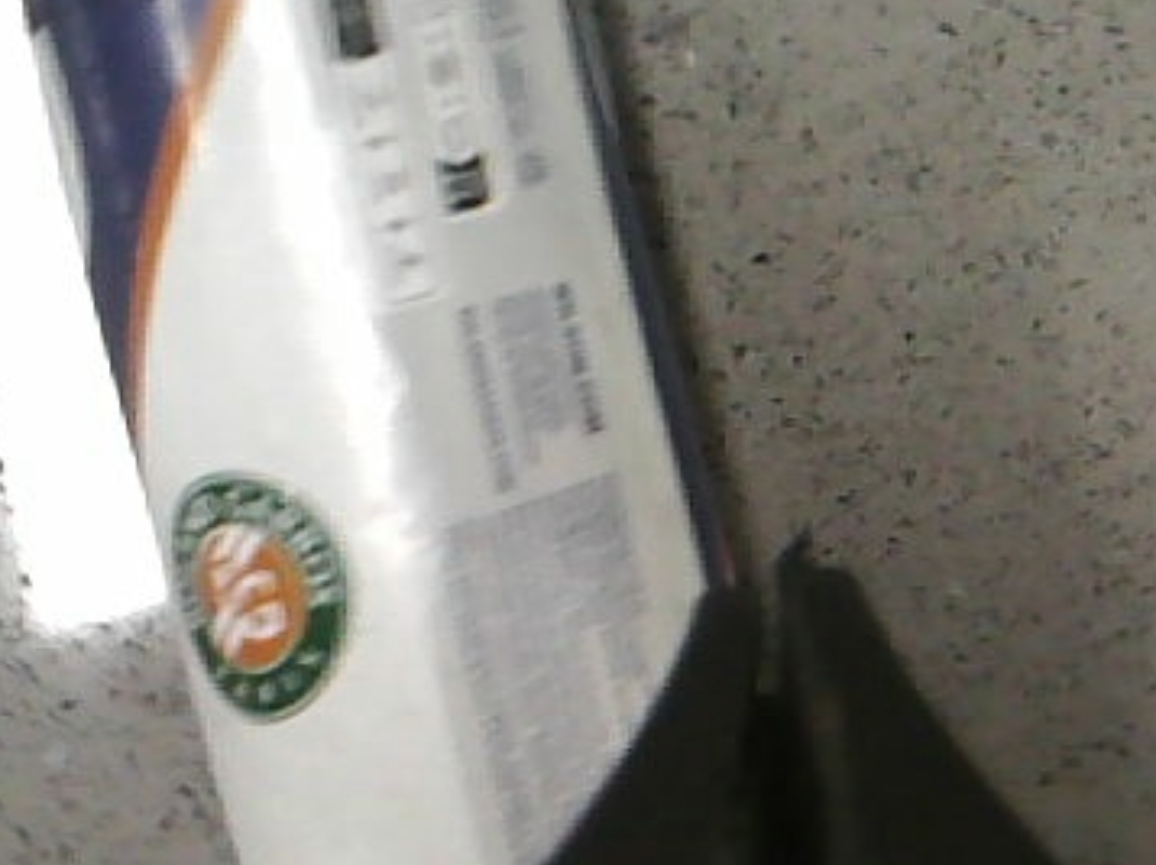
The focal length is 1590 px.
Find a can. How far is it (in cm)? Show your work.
Location: (383, 325)
Endpoints: (139, 456), (666, 321)
Span in the image = sqrt((666 - 139)**2 + (456 - 321)**2) = 544 px
True span ~ 6.7 cm
Depth = focal length * true span / span in the image = 1590 * 6.7 / 544 = 19.6 cm
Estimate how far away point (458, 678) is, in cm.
18.5
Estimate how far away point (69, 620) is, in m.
0.243
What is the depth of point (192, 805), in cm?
24.8
